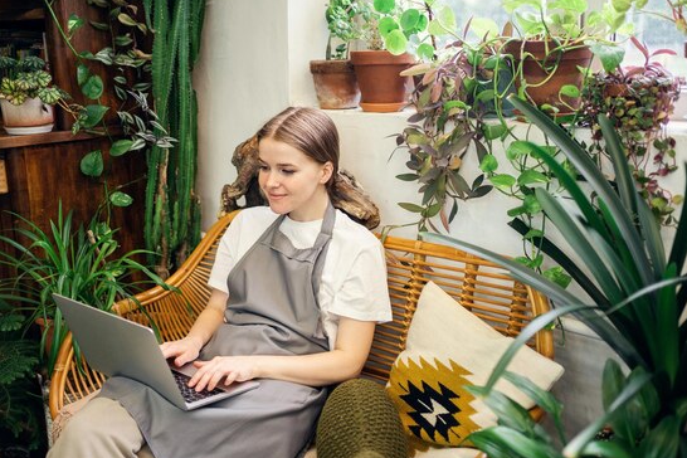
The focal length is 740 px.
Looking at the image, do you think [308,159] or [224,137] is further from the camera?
[224,137]

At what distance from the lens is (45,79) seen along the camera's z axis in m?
2.35

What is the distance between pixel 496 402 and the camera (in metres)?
1.29

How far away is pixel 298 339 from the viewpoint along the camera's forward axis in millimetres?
1866

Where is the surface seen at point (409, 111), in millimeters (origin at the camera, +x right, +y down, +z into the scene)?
(198, -352, 2212)

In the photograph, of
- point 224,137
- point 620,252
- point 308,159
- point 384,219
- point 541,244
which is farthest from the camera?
point 224,137

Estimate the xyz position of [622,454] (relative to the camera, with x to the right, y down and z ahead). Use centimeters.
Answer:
(41, 33, 109)

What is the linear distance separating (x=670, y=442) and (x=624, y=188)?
0.46 m

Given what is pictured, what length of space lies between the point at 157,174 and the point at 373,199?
2.67ft

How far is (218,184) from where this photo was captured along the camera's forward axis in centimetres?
270

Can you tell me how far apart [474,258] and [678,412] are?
779 millimetres

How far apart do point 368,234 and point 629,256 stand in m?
0.82

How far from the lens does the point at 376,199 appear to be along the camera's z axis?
7.32ft

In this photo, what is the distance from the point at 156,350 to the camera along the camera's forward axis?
1.53 m

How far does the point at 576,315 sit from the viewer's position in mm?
1229

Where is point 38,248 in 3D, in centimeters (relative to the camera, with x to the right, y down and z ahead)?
(-103, 7, 246)

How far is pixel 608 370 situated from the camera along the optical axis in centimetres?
126

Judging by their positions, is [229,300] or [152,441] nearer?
[152,441]

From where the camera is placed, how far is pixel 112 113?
256 cm

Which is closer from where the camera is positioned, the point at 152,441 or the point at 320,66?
the point at 152,441

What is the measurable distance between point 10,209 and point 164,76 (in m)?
0.68

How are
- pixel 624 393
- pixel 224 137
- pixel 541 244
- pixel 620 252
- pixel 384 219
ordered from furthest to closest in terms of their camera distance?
pixel 224 137, pixel 384 219, pixel 541 244, pixel 620 252, pixel 624 393

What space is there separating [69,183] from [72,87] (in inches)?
12.7
